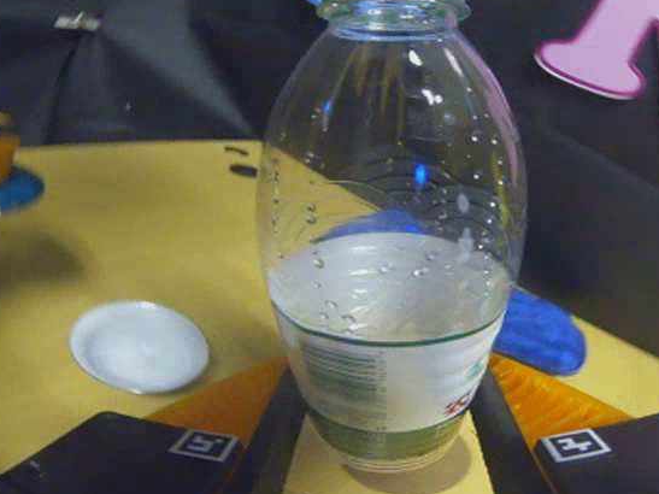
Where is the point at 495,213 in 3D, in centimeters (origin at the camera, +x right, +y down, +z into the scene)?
(3.7, -0.8, 7.5)

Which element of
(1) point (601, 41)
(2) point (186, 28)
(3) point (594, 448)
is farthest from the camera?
(2) point (186, 28)

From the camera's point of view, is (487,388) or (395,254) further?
(487,388)

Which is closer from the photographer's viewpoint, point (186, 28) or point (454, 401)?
point (454, 401)

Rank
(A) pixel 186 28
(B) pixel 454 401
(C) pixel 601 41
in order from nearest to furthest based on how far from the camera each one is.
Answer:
(B) pixel 454 401 < (C) pixel 601 41 < (A) pixel 186 28

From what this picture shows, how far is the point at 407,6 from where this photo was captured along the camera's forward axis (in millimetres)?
64

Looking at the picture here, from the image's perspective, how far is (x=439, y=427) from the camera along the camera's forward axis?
104 mm

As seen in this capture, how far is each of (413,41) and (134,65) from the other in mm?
780

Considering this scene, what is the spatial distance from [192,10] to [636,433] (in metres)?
0.815

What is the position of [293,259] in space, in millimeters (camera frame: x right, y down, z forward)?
(-8, 3, 85)

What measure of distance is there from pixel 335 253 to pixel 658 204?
46.2 cm

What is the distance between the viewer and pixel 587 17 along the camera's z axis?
275 millimetres

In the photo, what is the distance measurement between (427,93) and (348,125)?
0.018 metres

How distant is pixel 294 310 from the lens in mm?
91

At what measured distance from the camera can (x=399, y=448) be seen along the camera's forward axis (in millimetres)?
108

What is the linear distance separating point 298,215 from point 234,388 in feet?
0.254

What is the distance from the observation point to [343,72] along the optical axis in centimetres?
7.1

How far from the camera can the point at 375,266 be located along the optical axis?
7.8 centimetres

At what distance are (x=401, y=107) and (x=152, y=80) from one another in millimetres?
759

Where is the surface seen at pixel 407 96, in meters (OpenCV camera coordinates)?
(0.015, -0.035, 0.068)

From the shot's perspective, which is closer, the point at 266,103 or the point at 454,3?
the point at 454,3

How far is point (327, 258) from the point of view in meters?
0.080

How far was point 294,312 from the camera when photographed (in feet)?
0.299
